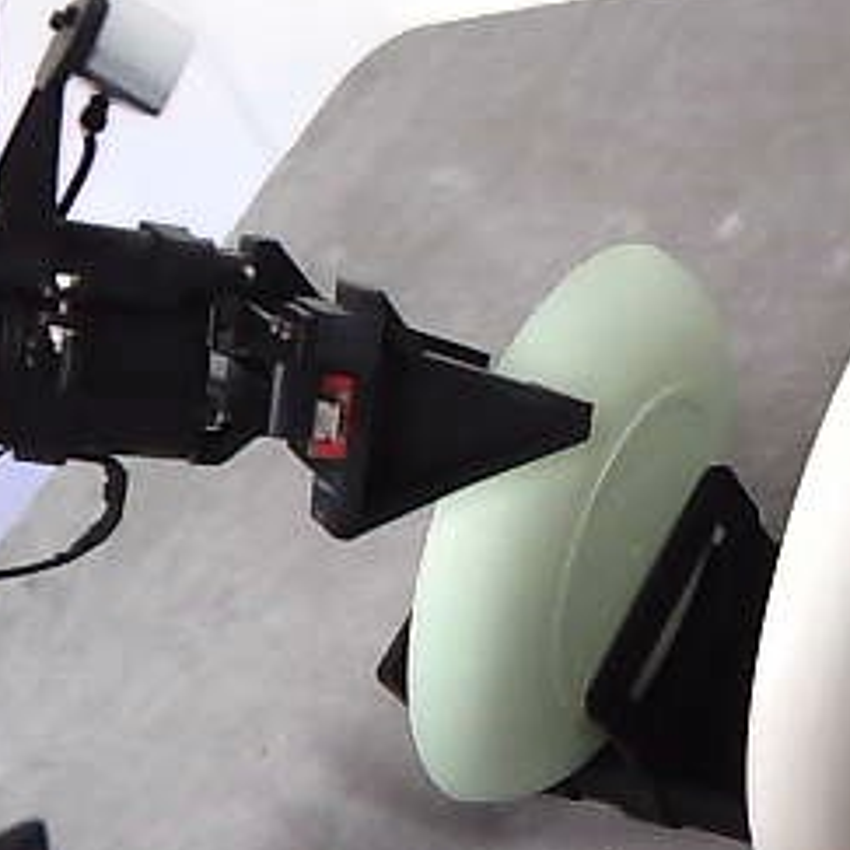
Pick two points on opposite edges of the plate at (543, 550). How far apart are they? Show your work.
Physical span ~ 18.6 cm
Opposite edges: (446, 793), (674, 259)
Apparent span = sqrt((674 - 446)**2 + (793 - 259)**2) = 581 px
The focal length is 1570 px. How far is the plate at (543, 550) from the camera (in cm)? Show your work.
Depth = focal length * physical span / apparent span = 1570 * 18.6 / 581 = 50.3 cm
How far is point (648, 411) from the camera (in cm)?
49.4
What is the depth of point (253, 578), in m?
0.814
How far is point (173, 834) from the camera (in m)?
0.728
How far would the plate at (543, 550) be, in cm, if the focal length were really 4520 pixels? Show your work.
Depth = focal length * physical span / apparent span = 4520 * 18.6 / 581 = 144.7 cm
